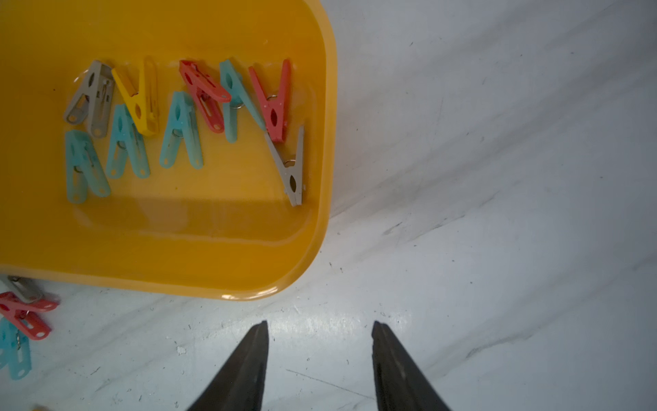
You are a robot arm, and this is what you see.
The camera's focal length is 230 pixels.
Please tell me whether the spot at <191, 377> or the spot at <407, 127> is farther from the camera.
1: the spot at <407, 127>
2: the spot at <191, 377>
2
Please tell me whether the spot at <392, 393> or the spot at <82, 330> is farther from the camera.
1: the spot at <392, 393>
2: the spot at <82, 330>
2
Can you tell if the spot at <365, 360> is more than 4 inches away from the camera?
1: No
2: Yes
2
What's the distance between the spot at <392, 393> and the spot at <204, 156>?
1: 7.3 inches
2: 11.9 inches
1
